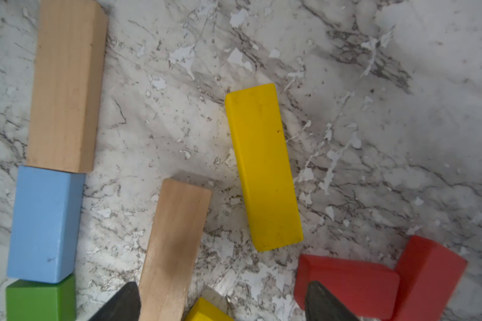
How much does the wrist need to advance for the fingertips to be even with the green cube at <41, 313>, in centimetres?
0.9 cm
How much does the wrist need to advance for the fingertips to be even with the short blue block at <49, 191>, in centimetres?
3.6 cm
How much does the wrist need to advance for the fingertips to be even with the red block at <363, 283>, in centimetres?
2.6 cm
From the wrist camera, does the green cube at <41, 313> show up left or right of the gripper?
left
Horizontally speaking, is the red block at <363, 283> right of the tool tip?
yes
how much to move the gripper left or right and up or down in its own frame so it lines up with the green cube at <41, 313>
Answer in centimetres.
left: 10.2 cm / down: 2.9 cm
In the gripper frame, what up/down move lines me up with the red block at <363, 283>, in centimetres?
down: 2.4 cm
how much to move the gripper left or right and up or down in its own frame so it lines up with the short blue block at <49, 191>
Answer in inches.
left: 3.8 in / up: 1.2 in
